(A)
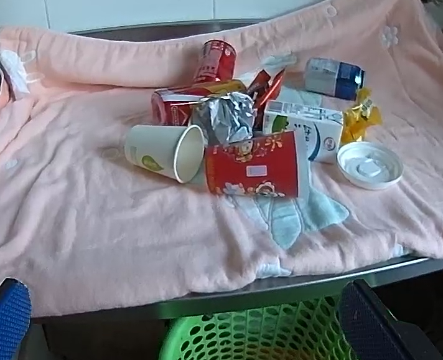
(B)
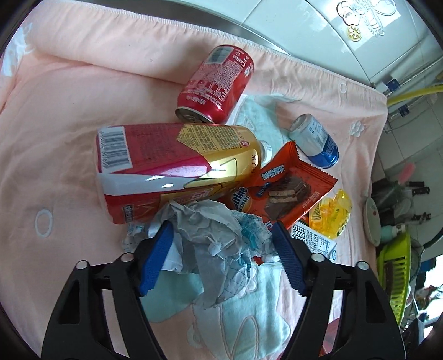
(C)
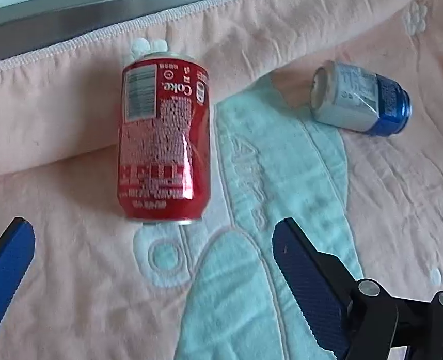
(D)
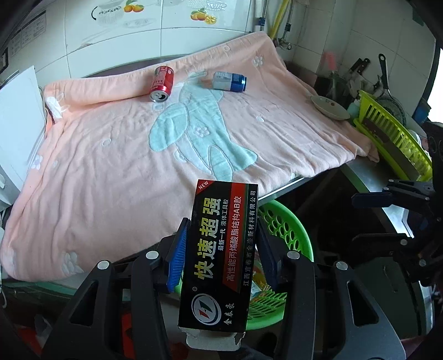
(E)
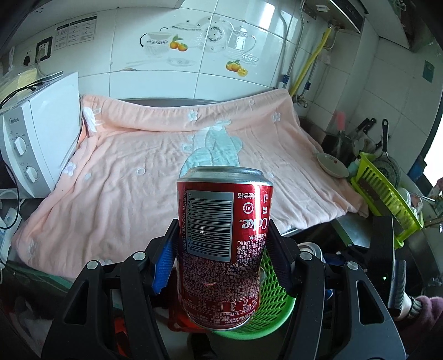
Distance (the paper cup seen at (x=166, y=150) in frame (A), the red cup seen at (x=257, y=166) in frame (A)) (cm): 10.8
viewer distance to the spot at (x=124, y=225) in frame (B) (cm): 13.1
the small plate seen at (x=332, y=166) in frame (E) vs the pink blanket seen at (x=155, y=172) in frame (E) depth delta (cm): 27.7
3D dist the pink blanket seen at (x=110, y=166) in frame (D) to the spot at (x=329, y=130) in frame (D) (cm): 59.5
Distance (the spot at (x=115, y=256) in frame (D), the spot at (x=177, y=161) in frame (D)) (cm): 19.1
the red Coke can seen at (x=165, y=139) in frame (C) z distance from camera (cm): 19.1
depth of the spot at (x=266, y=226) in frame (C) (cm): 26.0
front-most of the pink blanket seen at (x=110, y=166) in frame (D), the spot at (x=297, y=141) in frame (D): pink blanket seen at (x=110, y=166) in frame (D)
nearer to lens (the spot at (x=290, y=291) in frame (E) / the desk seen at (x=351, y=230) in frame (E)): spot at (x=290, y=291) in frame (E)
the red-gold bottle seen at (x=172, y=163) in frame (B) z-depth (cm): 10.4
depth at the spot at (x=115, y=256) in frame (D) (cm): 17.4
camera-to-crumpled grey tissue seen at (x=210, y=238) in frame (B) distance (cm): 9.6
